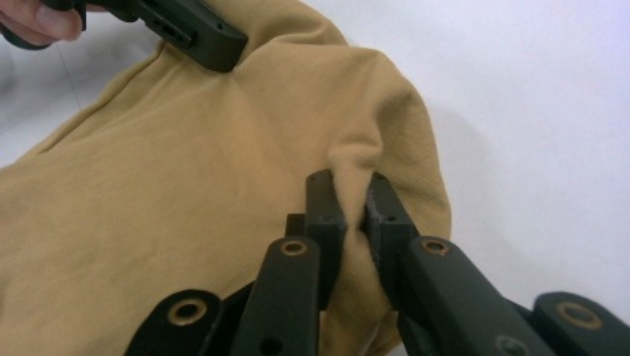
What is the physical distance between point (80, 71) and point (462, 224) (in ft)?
0.841

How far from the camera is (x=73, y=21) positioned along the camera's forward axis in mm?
157

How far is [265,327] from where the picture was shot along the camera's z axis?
1.96 inches

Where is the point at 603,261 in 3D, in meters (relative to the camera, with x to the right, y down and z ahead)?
(0.098, 0.029, 0.109)

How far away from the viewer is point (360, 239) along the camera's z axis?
0.266 feet

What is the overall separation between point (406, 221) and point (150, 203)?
0.114 metres

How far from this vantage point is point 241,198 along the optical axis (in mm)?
131

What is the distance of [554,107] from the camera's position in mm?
137

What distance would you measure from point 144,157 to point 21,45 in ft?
0.372

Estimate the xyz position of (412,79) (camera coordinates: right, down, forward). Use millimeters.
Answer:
(49, -49, 160)

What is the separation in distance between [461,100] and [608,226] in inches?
2.89

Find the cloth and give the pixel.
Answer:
(193,195)

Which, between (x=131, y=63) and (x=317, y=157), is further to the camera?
(x=131, y=63)

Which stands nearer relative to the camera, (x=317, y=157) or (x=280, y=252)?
(x=280, y=252)

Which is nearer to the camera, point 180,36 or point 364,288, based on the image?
point 364,288

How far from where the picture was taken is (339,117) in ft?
0.371

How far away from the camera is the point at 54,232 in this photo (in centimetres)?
14.4

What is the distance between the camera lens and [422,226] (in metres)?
0.096
